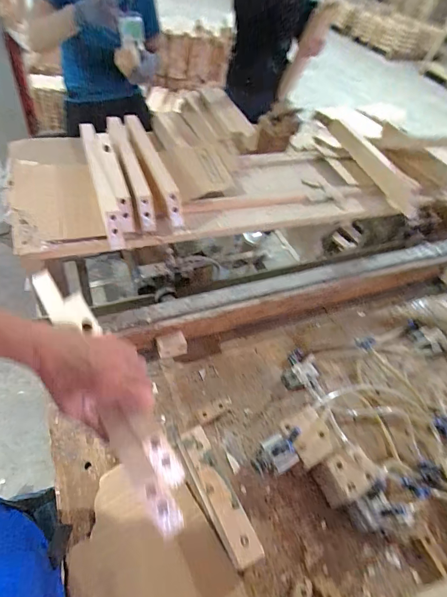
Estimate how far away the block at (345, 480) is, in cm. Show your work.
Edge pixels: (325, 499), (377, 465)
Real size ≈ 10.9 cm
Size in pixels = sqrt((377 - 325)^2 + (499 - 465)^2) = 62 px
Focal length ≈ 340 px
Distance from the camera = focal length * real size / size in pixels = 340 * 10.9 / 62 = 59.8 cm
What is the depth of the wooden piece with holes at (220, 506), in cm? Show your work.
Edge pixels: (183, 432), (252, 566)
Real size ≈ 24.5 cm
Size in pixels = sqrt((252 - 183)^2 + (566 - 432)^2) = 151 px
Distance from the camera = focal length * real size / size in pixels = 340 * 24.5 / 151 = 55.2 cm
